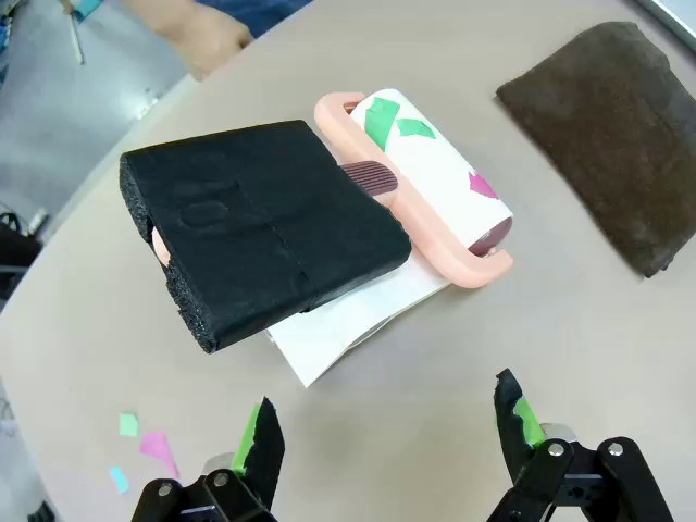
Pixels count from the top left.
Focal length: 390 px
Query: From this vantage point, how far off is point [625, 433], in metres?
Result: Depth: 0.197 metres.
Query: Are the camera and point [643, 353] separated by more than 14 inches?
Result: no
